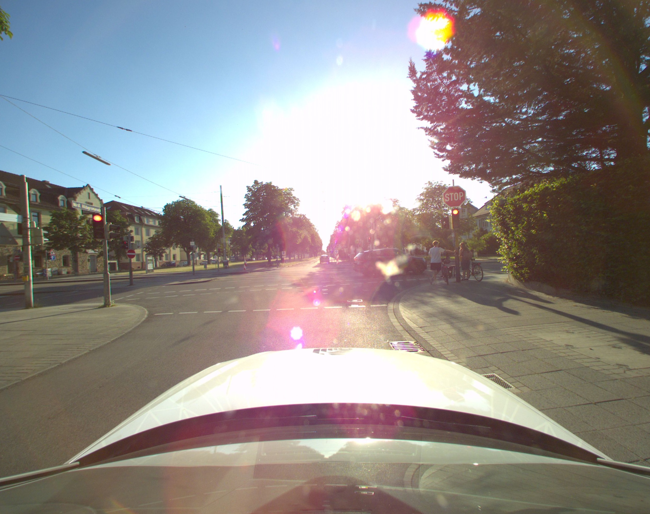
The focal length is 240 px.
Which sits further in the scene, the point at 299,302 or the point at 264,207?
the point at 264,207

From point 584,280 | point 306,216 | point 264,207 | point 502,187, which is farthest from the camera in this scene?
point 306,216

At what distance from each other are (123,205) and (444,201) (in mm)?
79405

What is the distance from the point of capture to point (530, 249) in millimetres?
6760

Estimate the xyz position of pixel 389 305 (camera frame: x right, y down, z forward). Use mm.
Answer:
(1722, 1435, 7038)

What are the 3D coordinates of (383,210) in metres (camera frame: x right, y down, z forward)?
(7.68, -6.36, 34.76)

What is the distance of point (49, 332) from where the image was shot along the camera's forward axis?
5114 mm

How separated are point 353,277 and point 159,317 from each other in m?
10.3

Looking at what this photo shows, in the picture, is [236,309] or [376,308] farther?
[236,309]

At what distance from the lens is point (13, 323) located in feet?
19.5

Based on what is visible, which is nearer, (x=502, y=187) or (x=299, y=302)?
(x=299, y=302)

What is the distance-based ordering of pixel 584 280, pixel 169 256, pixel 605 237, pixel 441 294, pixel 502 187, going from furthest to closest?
pixel 169 256, pixel 502 187, pixel 441 294, pixel 584 280, pixel 605 237

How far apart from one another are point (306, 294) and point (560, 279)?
7.65 m

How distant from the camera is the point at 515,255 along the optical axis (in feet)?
26.1

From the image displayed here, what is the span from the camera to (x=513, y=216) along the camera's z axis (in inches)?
296

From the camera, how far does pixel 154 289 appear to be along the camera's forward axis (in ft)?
42.7

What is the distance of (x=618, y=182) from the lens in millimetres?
4698

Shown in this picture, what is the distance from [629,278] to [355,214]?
1349 inches

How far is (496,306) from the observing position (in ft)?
18.8

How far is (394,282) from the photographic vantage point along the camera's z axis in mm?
12024

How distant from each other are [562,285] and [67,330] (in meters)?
11.9

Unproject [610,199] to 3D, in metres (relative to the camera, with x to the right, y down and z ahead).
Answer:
(5.59, -1.10, 4.84)

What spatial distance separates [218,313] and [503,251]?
9652mm
